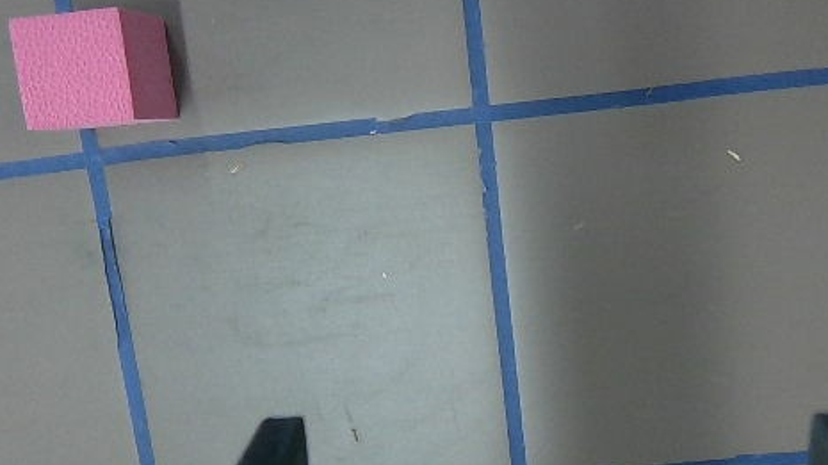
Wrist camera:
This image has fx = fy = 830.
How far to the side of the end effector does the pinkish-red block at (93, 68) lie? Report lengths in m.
left 0.234
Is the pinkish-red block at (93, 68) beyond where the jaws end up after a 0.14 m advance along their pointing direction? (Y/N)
Y
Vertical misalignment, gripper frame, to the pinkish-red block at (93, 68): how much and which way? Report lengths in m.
up 0.062
